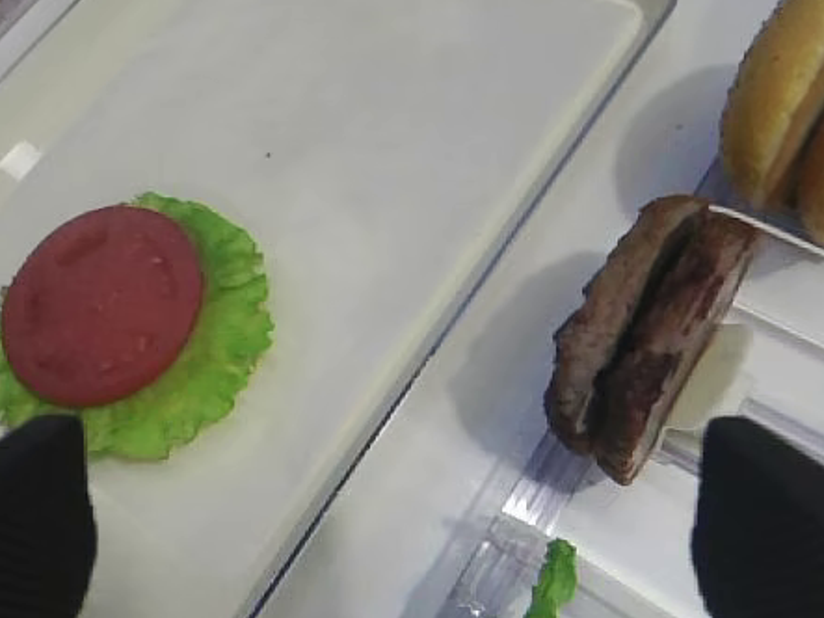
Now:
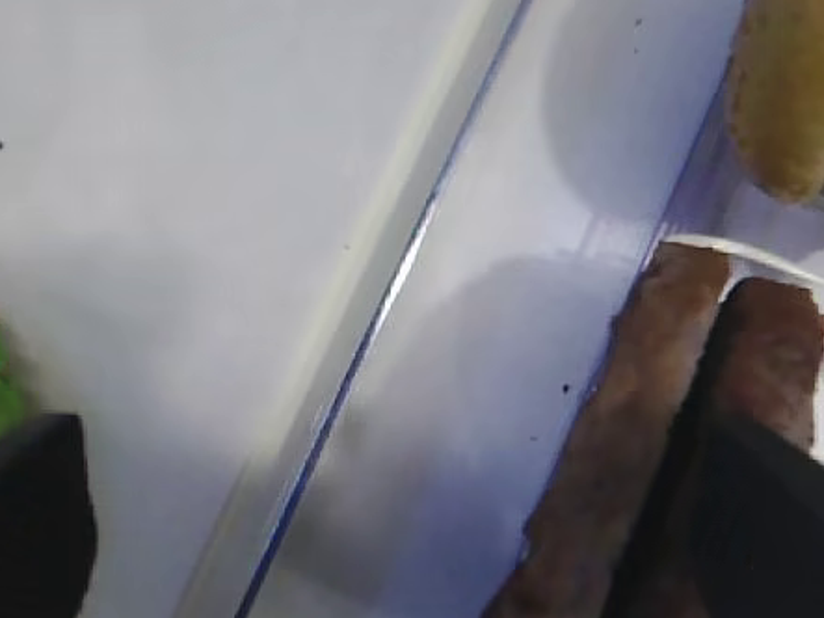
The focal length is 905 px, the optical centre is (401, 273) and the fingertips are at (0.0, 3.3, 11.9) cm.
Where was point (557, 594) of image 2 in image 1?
[597, 315]
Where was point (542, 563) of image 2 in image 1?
[590, 301]
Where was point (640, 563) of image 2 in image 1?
[642, 305]
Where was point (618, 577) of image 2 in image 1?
[629, 311]
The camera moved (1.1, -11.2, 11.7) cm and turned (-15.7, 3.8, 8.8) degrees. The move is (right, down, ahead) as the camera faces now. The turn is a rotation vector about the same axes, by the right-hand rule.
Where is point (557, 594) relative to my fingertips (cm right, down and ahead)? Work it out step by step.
Same point in image 1: (597, 315)
Lens distortion: small
Corrected for the turn = (597, 315) rotated by (15.7, -3.8, -8.8) degrees = (524, 38)
Shift in y = 38 - 594 = -556 px
Pixels from centre = 38 - 273 = -235 px
Depth = (focal length × move down - pixels from centre × move ahead) / shift = (905 × (-11.2) - (-235) × 11.7) / (-556) = (-10136 - (-2749.5)) / (-556) = -7386.5 / (-556) = 13.3 cm
Right of the camera = (x - centre x) × depth / focal length = (557 - 401) × 13.3 / 905 = 2.3 cm
Down from the camera = (y - centre y) × depth / focal length = (594 - 273) × 13.3 / 905 = 4.7 cm
Offset = (right, down, depth) - fingertips = (2.3, 4.7, 13.3) - (0.0, 3.3, 11.9) = (2.3, 1.4, 1.4) cm
Would closing now pinch that exact spot? maybe
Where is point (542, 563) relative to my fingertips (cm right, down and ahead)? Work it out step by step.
Same point in image 1: (590, 301)
Lens distortion: small
Corrected for the turn = (590, 301) rotated by (15.7, -3.8, -8.8) degrees = (516, 25)
Shift in y = 25 - 563 = -538 px
Pixels from centre = 25 - 273 = -248 px
Depth = (focal length × move down - pixels from centre × move ahead) / shift = (905 × (-11.2) - (-248) × 11.7) / (-538) = (-10136 - (-2901.6)) / (-538) = -7234.4 / (-538) = 13.4 cm
Right of the camera = (x - centre x) × depth / focal length = (542 - 401) × 13.4 / 905 = 2.1 cm
Down from the camera = (y - centre y) × depth / focal length = (563 - 273) × 13.4 / 905 = 4.3 cm
Offset = (right, down, depth) - fingertips = (2.1, 4.3, 13.4) - (0.0, 3.3, 11.9) = (2.1, 1.0, 1.5) cm
Would closing now pinch that exact spot? maybe
